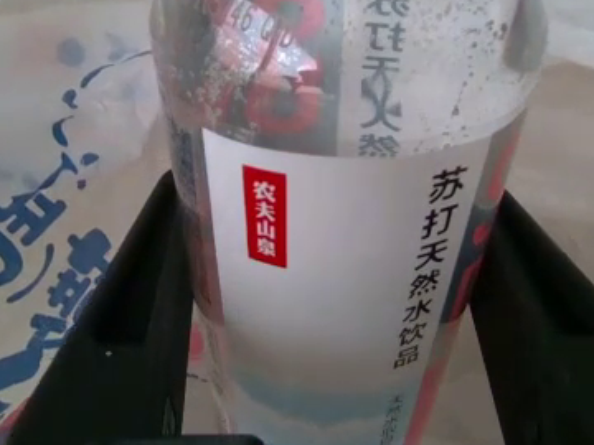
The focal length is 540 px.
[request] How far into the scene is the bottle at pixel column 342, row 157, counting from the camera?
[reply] about 6.9 cm
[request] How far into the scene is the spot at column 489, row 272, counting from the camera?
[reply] about 10.0 cm
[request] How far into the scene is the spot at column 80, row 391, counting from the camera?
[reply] about 6.9 cm
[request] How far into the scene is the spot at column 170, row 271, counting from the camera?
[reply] about 8.9 cm
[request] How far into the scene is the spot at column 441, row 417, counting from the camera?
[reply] about 17.7 cm
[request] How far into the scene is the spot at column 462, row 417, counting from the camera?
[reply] about 17.5 cm
